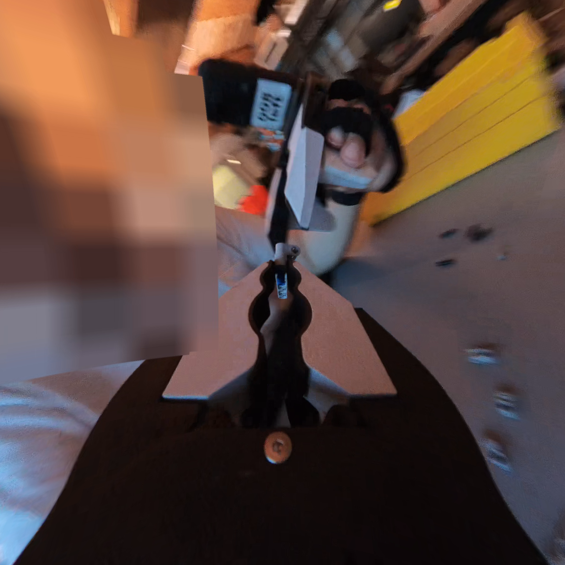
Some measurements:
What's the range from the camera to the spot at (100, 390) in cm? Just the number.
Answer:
27.8
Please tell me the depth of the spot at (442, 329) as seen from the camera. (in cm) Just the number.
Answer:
23.2
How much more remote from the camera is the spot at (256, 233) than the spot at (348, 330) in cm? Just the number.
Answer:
35.0
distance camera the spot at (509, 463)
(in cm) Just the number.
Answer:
14.5
